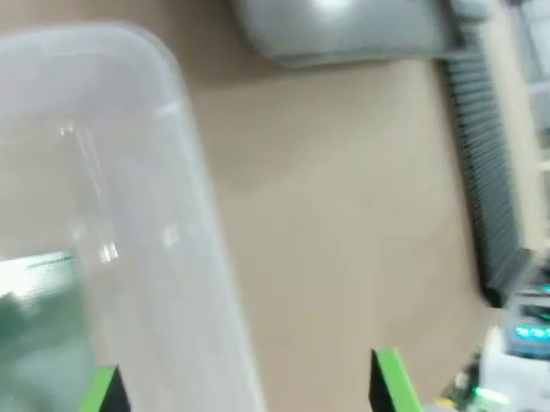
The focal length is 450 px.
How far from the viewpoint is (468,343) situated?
631 millimetres

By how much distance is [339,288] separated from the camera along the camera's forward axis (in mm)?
447

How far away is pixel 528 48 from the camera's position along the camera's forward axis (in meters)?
3.062

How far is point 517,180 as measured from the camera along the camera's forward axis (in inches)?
30.23

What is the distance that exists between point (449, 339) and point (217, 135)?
0.452 m

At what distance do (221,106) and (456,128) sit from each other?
16.20 inches

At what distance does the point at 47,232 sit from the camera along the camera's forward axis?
274 millimetres

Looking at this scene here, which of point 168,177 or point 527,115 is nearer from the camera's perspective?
point 168,177

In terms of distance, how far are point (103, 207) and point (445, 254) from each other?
46.4 cm

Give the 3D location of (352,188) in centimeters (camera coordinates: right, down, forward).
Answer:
(8.3, -1.9, 47.0)

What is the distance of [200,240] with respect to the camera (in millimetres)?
246

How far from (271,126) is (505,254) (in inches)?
19.79

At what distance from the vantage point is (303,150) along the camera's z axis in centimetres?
42.8

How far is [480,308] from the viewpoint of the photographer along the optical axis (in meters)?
0.661

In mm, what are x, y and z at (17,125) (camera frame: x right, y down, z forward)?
(-173, -58, 264)

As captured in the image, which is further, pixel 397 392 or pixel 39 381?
pixel 39 381

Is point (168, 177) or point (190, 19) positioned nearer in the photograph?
point (168, 177)

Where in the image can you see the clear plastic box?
[210, 212]
